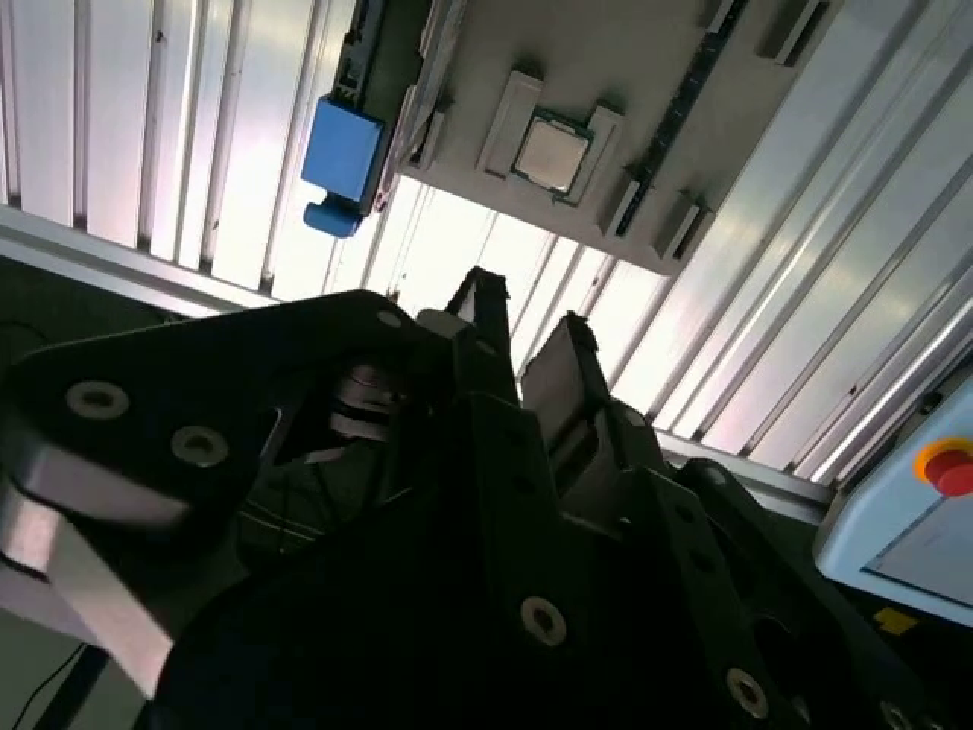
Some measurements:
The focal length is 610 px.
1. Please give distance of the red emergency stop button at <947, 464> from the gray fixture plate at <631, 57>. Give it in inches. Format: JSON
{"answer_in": 12.4}
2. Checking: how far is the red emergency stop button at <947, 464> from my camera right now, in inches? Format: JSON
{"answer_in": 14.7}
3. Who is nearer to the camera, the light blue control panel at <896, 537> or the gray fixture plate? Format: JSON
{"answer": "gray fixture plate"}
